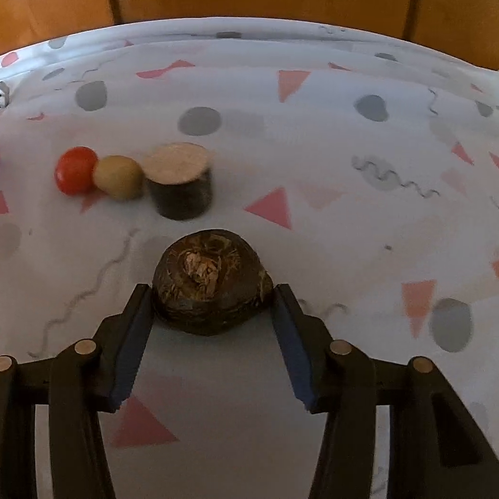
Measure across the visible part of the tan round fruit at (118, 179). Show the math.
Physical span ≈ 2.5 cm
Opposite edges: (118, 155), (118, 201)
Apparent span = 201 − 155 = 46 px
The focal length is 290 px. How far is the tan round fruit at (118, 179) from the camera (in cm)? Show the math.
Depth = focal length × physical span / apparent span = 290 × 2.5 / 46 = 15.8 cm
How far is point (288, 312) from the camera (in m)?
0.094
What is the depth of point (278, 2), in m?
0.277
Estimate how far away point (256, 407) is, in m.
0.094
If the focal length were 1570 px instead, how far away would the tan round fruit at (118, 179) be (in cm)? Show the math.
Depth = focal length × physical span / apparent span = 1570 × 2.5 / 46 = 85.3 cm
